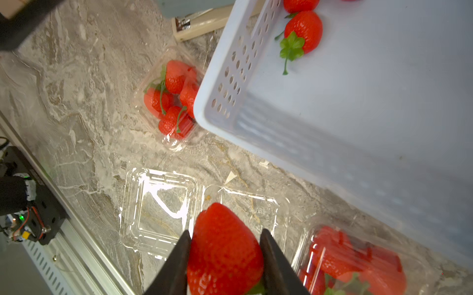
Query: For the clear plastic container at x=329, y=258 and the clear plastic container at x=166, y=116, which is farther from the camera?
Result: clear plastic container at x=166, y=116
